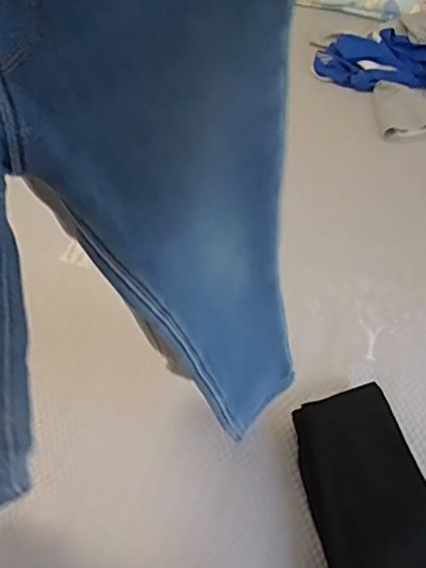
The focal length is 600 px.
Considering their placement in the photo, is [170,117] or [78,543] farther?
[78,543]

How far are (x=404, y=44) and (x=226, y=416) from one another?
1029 mm

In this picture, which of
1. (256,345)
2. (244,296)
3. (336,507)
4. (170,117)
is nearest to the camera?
(170,117)

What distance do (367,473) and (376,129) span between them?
75.0 cm

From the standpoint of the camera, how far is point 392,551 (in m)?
0.825

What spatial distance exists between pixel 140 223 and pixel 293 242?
2.327 feet

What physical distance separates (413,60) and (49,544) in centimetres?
121.7

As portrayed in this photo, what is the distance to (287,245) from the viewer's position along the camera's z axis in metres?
1.085

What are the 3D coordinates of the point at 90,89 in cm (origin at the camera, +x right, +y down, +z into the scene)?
(-6.7, -10.7, 32.4)

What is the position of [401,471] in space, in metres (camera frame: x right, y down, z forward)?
(0.274, 0.268, 0.877)

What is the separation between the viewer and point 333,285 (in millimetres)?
1089

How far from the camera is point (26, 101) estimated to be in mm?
305

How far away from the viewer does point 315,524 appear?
2.883 feet

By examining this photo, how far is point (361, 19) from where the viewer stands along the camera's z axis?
4.853 feet

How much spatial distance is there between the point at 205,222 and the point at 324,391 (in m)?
0.577

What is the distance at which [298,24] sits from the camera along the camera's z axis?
145.2 cm

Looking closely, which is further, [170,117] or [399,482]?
[399,482]

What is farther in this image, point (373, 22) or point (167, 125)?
point (373, 22)

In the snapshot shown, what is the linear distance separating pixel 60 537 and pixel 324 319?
516 millimetres

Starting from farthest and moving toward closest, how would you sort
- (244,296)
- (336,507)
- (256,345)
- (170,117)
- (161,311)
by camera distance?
1. (336,507)
2. (256,345)
3. (244,296)
4. (161,311)
5. (170,117)

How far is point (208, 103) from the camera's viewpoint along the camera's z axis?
0.379m

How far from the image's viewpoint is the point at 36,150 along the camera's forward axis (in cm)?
32.5

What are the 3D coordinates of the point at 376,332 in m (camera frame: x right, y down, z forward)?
(0.282, 0.081, 1.022)
